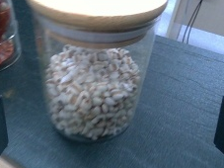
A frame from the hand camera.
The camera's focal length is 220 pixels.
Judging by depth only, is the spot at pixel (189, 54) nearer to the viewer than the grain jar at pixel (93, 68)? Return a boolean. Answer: False
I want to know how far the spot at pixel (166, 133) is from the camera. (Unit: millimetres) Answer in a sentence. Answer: The z-distance from the camera to the spot at pixel (166, 133) is 134mm.
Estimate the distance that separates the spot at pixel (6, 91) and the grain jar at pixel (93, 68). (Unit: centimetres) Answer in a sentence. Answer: The segment joining the spot at pixel (6, 91) and the grain jar at pixel (93, 68) has a length of 8.4cm.
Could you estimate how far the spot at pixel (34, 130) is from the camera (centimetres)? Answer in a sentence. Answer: The spot at pixel (34, 130) appears at a camera distance of 12.6cm.
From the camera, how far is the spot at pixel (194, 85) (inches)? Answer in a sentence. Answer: The spot at pixel (194, 85) appears at a camera distance of 6.7in.
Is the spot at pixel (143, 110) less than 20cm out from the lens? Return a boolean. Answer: True
